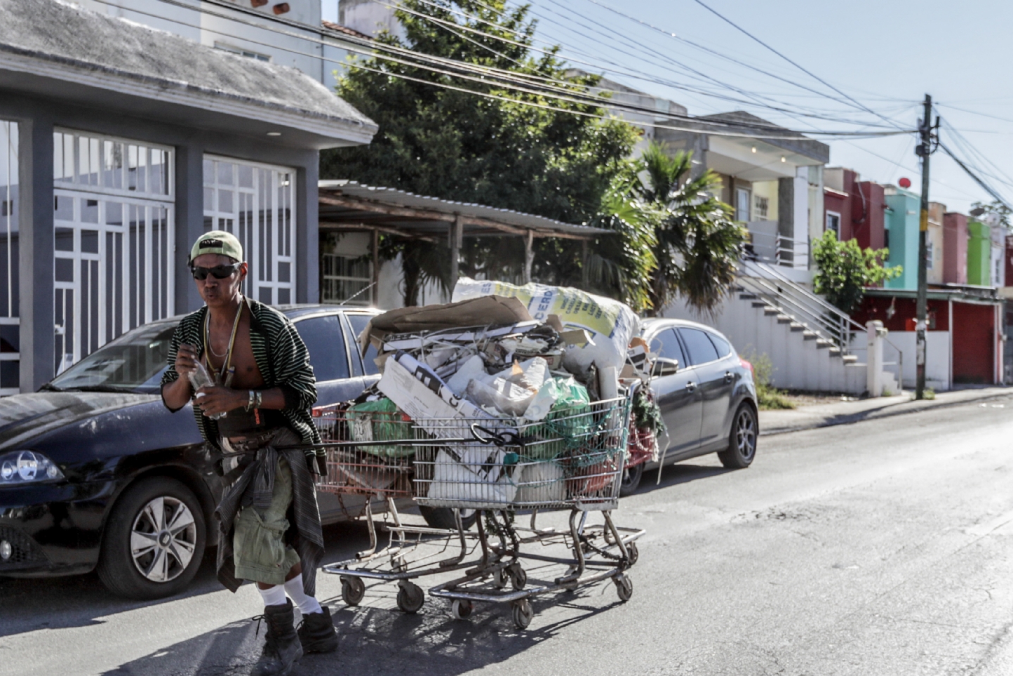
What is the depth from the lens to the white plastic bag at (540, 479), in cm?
537.9
